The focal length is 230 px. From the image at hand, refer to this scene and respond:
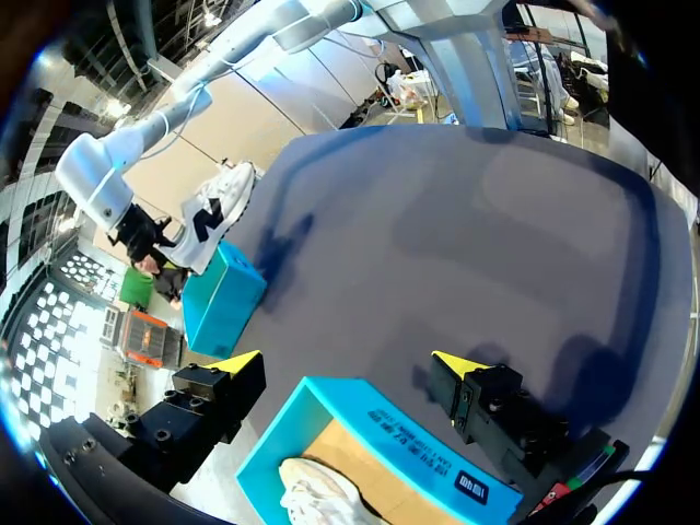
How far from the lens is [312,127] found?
217.2 cm

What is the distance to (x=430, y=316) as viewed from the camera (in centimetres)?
35.6

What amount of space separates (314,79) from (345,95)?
446 mm

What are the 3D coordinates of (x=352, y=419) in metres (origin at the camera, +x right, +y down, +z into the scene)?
(0.006, 0.175, 0.227)

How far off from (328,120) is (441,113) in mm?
1185

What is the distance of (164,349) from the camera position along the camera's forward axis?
8.842 ft

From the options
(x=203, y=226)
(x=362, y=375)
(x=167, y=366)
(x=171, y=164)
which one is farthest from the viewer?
(x=167, y=366)

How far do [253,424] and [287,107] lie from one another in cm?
253.5

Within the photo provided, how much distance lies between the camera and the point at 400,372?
13.53 inches

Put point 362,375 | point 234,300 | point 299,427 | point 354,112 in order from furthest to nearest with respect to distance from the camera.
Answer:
point 354,112 > point 234,300 > point 362,375 > point 299,427

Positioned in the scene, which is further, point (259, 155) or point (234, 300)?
point (259, 155)

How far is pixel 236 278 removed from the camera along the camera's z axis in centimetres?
57.9

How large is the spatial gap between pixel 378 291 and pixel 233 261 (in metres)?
0.44

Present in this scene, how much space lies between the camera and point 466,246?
1.196 feet

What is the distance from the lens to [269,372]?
51.0 centimetres

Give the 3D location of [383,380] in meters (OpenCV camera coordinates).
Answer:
(0.059, 0.188, 0.353)

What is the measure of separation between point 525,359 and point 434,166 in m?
0.44

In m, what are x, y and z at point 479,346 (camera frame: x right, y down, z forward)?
(0.195, 0.116, 0.289)

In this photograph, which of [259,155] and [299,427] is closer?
[299,427]

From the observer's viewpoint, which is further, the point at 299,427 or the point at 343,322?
the point at 343,322

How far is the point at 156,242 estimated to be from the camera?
0.36 metres

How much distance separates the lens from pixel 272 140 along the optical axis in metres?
2.04

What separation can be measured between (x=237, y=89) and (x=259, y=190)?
5.002ft
